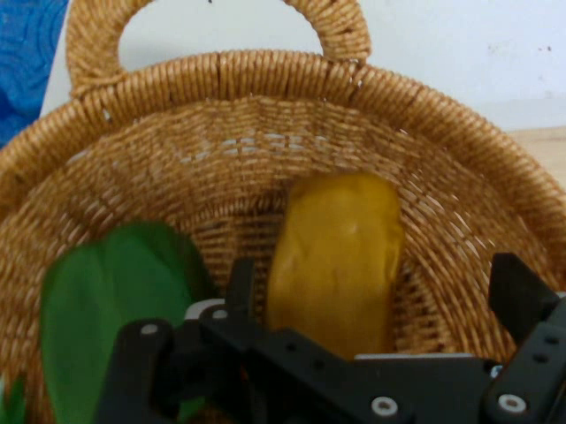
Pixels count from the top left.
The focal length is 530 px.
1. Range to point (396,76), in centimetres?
19.4 centimetres.
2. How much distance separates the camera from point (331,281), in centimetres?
20.1 centimetres.
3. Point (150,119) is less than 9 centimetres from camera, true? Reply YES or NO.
NO.
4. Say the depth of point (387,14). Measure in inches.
12.1 inches.
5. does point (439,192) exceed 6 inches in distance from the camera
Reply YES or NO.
YES.
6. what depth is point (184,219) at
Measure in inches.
10.1 inches.
